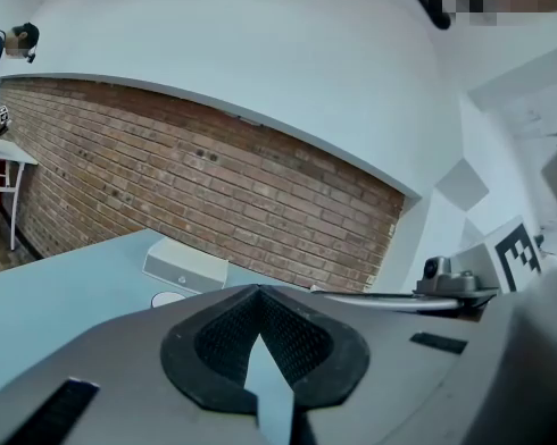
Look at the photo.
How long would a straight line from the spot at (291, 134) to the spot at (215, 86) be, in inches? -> about 15.4 in
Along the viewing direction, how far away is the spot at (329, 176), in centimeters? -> about 81.5 cm
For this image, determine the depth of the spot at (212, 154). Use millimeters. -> about 712 mm
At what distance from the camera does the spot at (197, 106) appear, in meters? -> about 0.664 m
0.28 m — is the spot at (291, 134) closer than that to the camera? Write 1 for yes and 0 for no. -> 0
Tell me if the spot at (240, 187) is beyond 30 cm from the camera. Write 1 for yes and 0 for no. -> 1
